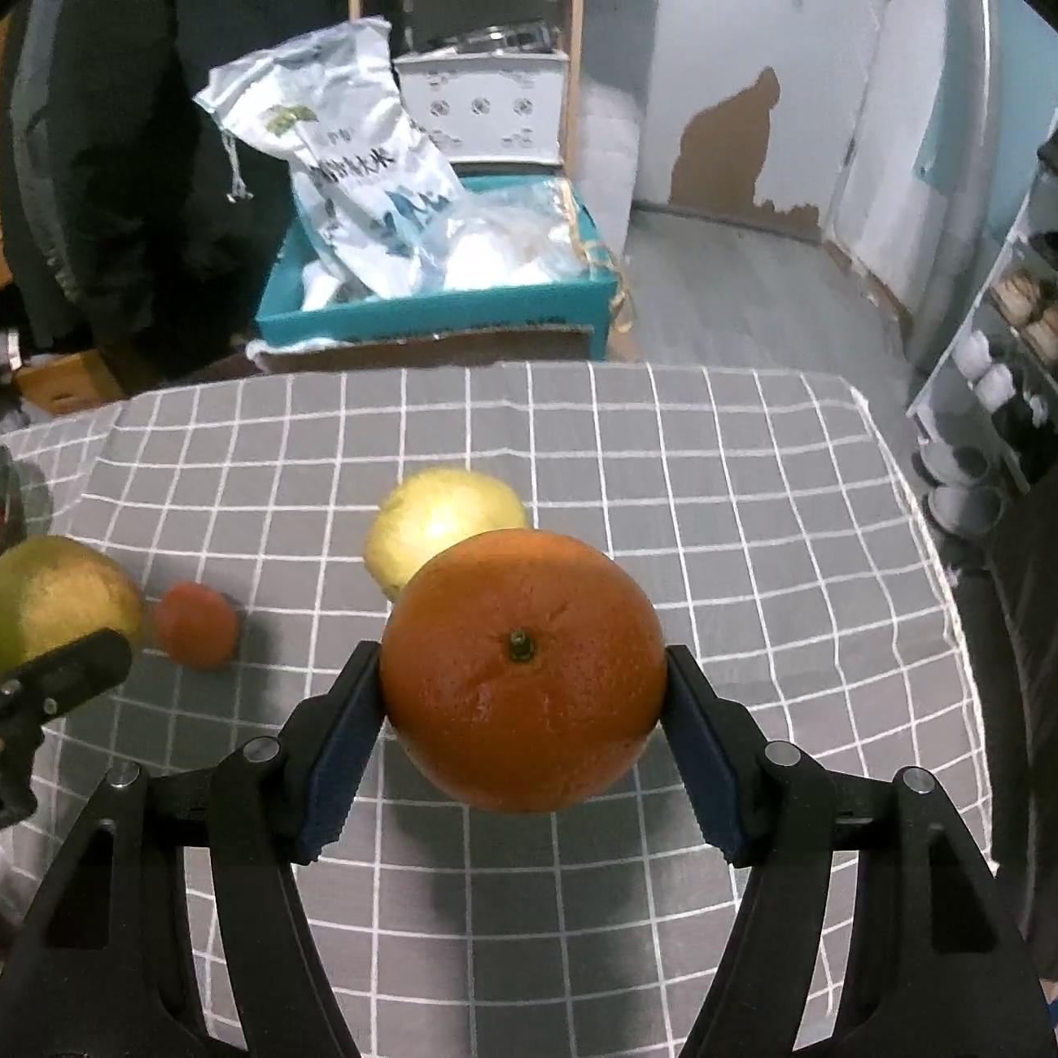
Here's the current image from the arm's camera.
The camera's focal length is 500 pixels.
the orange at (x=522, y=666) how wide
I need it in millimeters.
59 mm.
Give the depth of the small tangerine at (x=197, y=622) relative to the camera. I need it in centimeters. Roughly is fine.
21 cm.
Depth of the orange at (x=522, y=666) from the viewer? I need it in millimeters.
88 mm.
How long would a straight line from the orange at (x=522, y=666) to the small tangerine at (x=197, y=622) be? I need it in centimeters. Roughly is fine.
20 cm.
